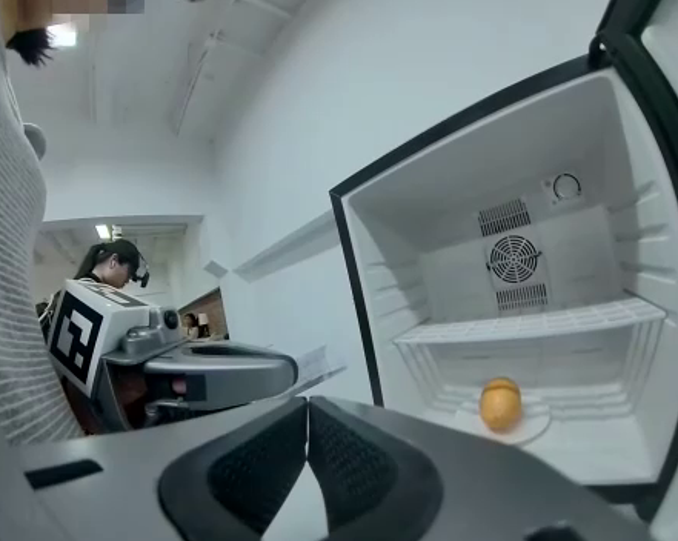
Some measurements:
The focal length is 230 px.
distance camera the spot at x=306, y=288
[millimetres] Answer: It's 1595 millimetres away.
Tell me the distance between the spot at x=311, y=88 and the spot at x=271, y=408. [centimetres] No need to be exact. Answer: I'd say 165 centimetres.
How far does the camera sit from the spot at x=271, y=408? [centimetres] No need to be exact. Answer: 9 centimetres, roughly.
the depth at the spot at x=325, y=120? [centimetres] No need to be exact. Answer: Around 119 centimetres.
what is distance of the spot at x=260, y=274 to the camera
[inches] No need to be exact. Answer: The camera is 79 inches from the spot at x=260, y=274.
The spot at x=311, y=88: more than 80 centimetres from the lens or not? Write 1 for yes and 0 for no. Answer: 1
